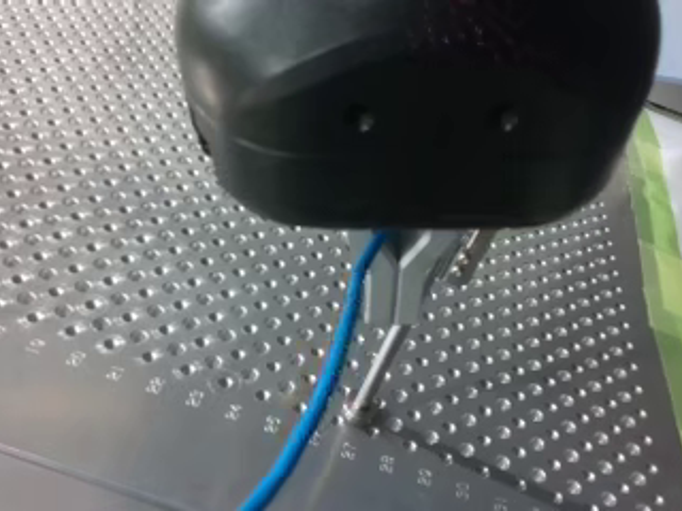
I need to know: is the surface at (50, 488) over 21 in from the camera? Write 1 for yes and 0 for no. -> 0
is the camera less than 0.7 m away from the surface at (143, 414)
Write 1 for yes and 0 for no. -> 1
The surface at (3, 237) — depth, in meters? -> Approx. 0.360 m
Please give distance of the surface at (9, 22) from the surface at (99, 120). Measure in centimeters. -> Approx. 14.8 cm
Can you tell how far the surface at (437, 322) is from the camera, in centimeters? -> Approx. 40.5 cm
